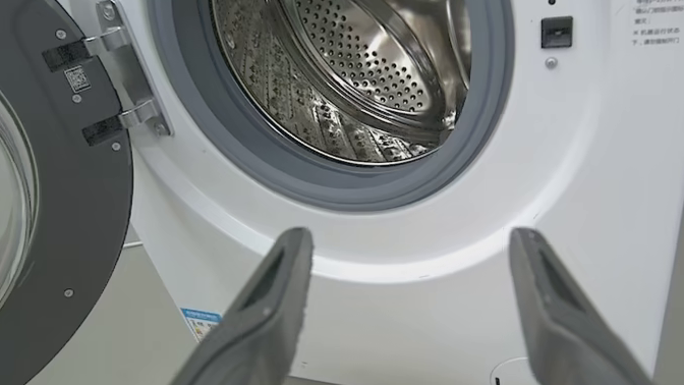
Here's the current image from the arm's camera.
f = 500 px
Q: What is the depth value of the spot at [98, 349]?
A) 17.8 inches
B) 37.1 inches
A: B
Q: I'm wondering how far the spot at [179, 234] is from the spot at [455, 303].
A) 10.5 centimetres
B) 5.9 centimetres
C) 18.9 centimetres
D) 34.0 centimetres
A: D
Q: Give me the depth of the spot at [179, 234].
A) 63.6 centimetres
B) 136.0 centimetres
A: A
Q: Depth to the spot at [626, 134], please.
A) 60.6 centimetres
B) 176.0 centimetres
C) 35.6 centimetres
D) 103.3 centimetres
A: C
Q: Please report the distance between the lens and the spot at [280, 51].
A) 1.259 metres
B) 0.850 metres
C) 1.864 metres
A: B
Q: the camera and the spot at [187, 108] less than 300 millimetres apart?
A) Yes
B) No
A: B
